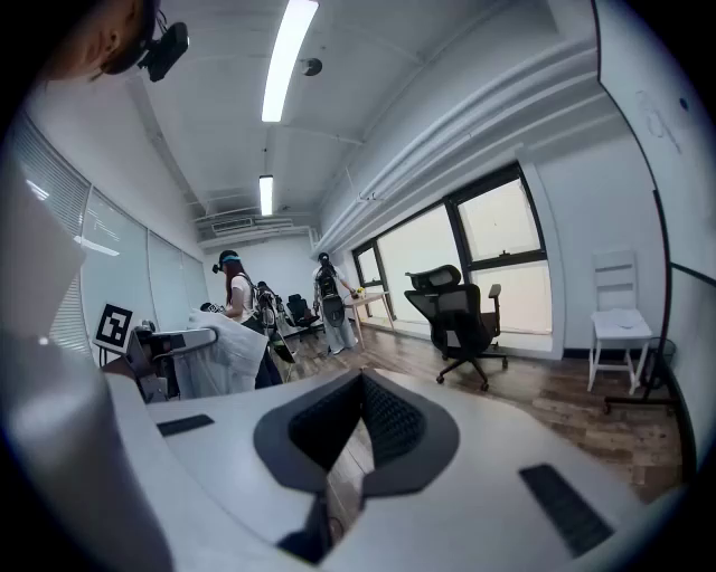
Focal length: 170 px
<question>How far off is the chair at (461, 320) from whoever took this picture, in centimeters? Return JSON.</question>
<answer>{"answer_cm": 100.9}</answer>
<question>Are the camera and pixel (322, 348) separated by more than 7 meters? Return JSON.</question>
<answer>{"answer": false}</answer>
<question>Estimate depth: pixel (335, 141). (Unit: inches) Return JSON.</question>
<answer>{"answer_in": 84.6}</answer>
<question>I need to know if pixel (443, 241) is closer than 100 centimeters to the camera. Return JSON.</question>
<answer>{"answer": false}</answer>
